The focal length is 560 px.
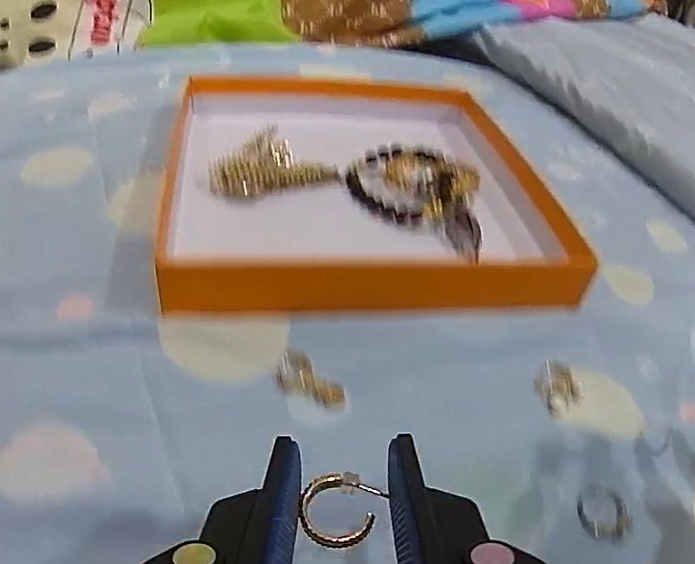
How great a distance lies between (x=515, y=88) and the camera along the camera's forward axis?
20.53 inches

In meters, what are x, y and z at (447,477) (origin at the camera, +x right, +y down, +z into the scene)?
(0.037, 0.072, 0.193)

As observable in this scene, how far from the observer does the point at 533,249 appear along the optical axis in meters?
0.31

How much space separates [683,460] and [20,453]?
27.7 centimetres

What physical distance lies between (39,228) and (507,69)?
0.47 metres

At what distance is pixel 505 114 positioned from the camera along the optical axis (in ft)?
1.51

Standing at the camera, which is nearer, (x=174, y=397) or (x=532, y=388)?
(x=174, y=397)

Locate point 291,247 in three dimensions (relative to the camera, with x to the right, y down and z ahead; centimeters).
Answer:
(-2.8, -1.7, 27.9)

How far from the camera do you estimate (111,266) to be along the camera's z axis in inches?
9.90

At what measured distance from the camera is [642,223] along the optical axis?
35.3cm

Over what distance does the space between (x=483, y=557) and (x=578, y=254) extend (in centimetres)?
22.6

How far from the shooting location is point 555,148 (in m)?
0.42

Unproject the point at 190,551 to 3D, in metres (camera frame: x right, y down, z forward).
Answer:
(-0.024, 0.042, 0.077)

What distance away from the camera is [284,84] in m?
0.38

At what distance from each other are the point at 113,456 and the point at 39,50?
1.388 feet

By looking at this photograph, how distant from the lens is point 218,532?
8.6cm

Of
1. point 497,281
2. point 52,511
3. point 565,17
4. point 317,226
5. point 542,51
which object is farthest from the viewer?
point 565,17

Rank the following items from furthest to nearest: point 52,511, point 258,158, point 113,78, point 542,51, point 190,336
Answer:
point 542,51 > point 113,78 > point 258,158 > point 190,336 > point 52,511

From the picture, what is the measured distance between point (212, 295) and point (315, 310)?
0.149ft

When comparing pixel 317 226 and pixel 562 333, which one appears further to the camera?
pixel 317 226

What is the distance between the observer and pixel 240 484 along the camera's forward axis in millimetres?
181

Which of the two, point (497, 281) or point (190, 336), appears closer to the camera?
point (190, 336)

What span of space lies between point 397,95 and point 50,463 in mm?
335
